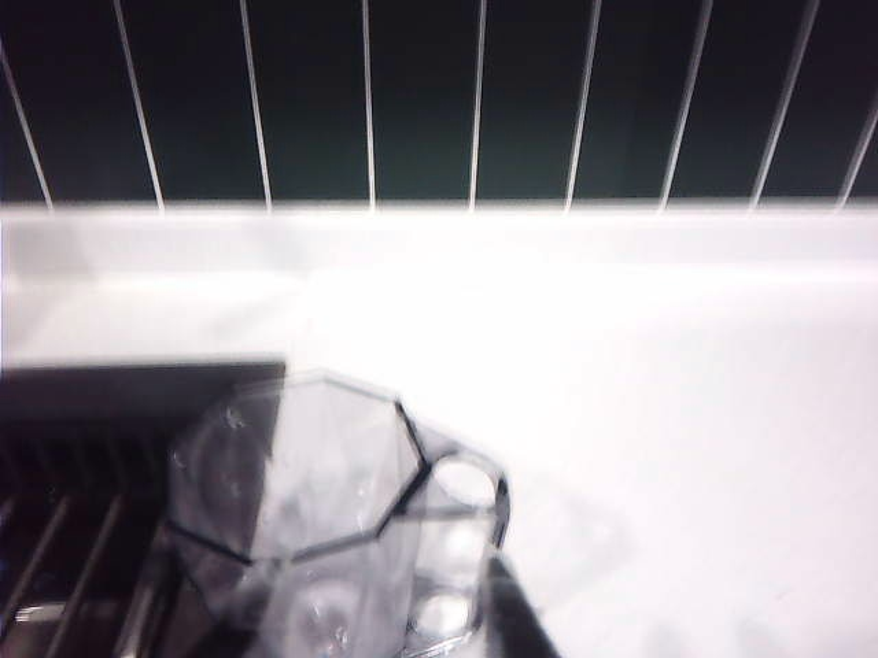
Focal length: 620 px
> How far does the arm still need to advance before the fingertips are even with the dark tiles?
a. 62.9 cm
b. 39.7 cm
b
